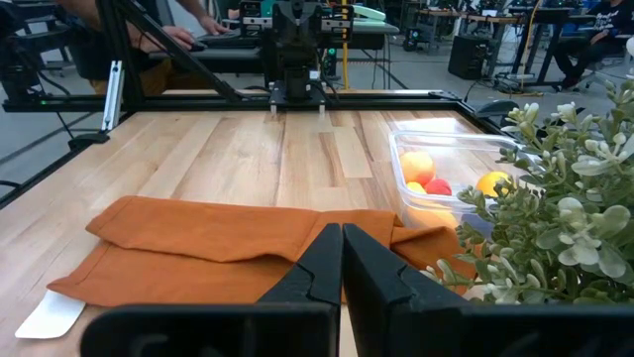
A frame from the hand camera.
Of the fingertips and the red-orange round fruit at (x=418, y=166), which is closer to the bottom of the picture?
the fingertips
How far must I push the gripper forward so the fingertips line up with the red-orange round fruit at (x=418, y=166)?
28.4 cm
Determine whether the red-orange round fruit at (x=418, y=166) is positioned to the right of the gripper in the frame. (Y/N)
Y
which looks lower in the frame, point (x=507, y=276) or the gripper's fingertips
point (x=507, y=276)
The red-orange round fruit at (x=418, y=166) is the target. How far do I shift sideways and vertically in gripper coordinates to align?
right: 11.8 cm, down: 6.5 cm
